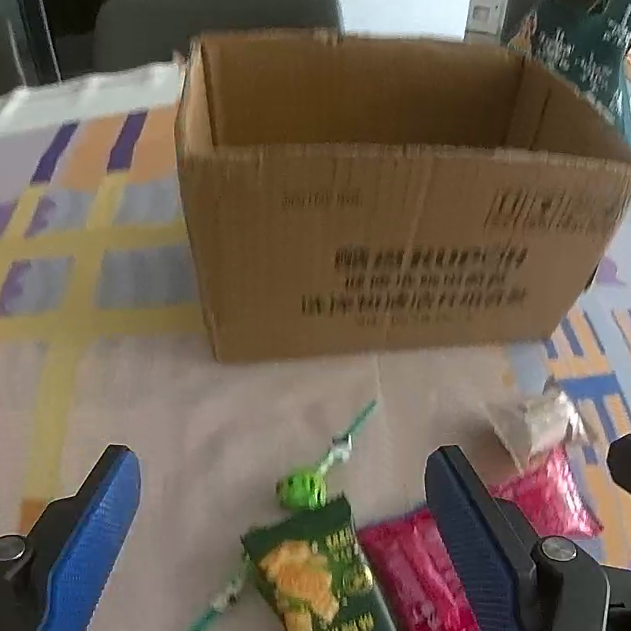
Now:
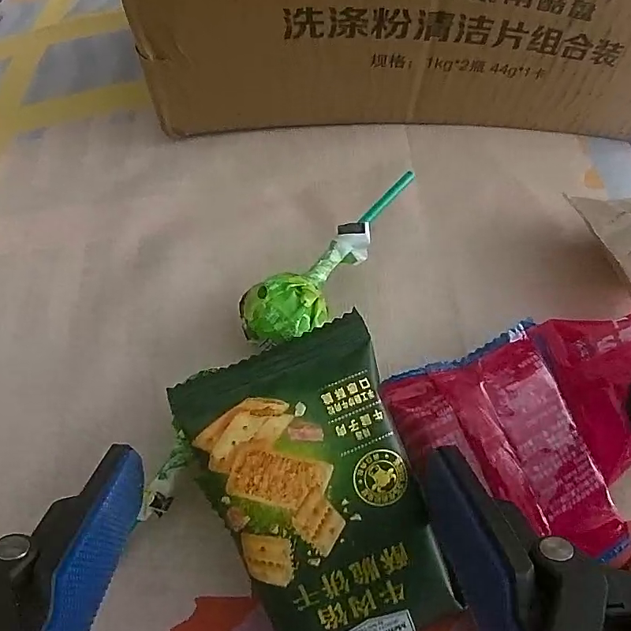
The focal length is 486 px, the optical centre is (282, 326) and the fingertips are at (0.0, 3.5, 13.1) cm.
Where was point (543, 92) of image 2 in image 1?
[472, 325]
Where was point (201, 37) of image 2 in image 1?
[248, 313]
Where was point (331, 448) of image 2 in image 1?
[331, 565]
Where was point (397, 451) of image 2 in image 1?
[365, 567]
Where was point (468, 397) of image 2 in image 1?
[407, 537]
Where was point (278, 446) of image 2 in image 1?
[304, 565]
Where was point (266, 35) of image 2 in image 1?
[290, 312]
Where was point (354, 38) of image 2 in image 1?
[345, 313]
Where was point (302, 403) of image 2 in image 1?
[315, 542]
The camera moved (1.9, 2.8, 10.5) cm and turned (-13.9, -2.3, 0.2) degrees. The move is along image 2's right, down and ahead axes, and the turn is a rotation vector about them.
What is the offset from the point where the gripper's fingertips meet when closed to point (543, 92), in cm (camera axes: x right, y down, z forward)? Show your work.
In image 1: (472, 325)
Lens distortion: too large to triangulate
Estimated depth ≈ 16.1 cm
Right of the camera ≈ 10.7 cm
Down from the camera ≈ -9.6 cm
From the fingertips = (right, down, depth) - fingertips = (10.7, -9.6, 16.1) - (0.0, 3.5, 13.1) = (10.7, -13.1, 3.0) cm
If I closed now, would that point be between the fingertips? no
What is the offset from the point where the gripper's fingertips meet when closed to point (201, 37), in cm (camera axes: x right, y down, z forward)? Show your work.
In image 1: (248, 313)
Lens distortion: too large to triangulate
Estimated depth ≈ 14.0 cm
Right of the camera ≈ -2.7 cm
Down from the camera ≈ -9.7 cm
From the fingertips = (right, down, depth) - fingertips = (-2.7, -9.7, 14.0) - (0.0, 3.5, 13.1) = (-2.7, -13.2, 0.9) cm
If I closed now, would that point be between the fingertips? no
